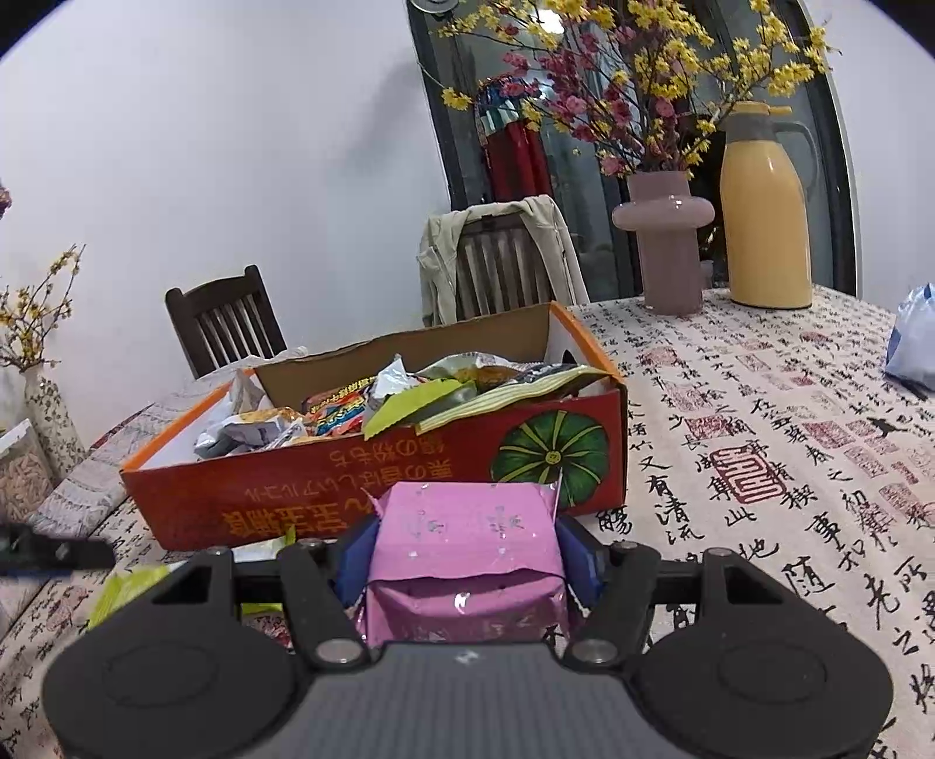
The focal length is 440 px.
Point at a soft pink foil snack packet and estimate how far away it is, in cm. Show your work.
Location: (466, 565)
Edges: (370, 564), (560, 558)
Size in the image = √((560 − 370)² + (564 − 558)²) = 190 px
Actual size ≈ 5.0 cm
Distance from the camera = focal length × actual size ÷ size in the image = 440 × 5.0 ÷ 190 = 11.6 cm
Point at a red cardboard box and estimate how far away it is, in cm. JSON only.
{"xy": [196, 504], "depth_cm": 23.4}
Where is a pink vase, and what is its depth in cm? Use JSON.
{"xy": [664, 214], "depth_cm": 48.7}
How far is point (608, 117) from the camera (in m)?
0.46
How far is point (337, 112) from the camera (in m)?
1.56
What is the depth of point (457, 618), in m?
0.10
